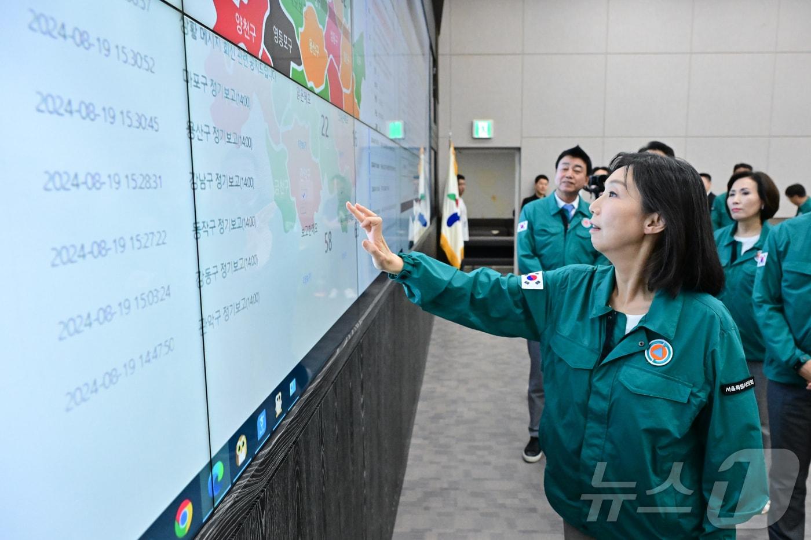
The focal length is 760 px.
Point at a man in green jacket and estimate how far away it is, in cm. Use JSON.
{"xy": [552, 250], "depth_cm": 415.3}
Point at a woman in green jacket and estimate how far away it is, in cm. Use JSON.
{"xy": [744, 263], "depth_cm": 395.1}
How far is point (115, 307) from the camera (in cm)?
135.6
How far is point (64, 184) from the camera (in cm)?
127.9
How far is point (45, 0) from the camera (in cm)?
126.2
